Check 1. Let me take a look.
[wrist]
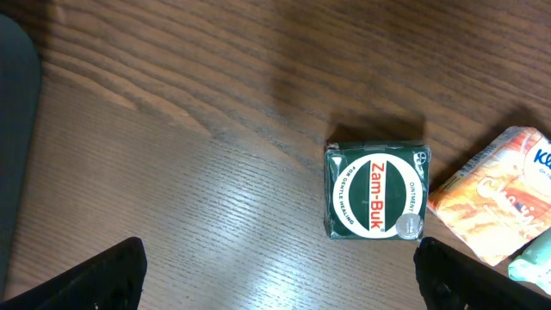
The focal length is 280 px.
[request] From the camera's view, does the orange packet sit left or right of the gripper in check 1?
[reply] right
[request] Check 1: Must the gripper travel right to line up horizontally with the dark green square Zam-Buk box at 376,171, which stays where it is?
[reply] yep
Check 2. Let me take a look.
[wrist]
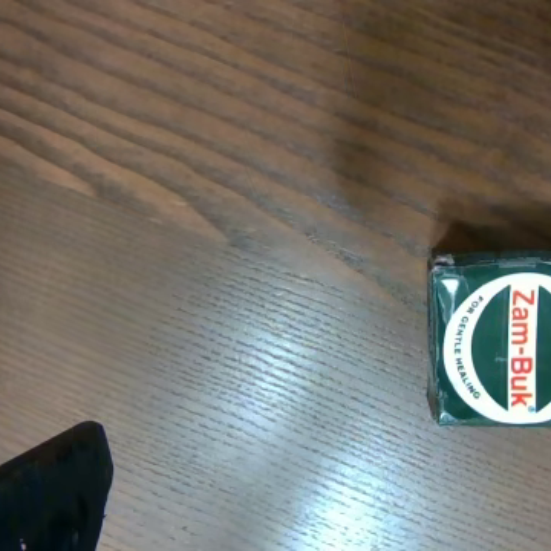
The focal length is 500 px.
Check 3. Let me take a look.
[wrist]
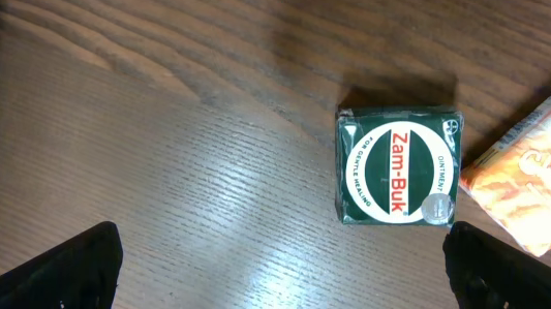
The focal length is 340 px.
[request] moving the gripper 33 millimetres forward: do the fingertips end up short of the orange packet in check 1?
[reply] yep
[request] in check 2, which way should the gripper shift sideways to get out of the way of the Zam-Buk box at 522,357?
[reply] left
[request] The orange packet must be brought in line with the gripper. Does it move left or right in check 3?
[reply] left
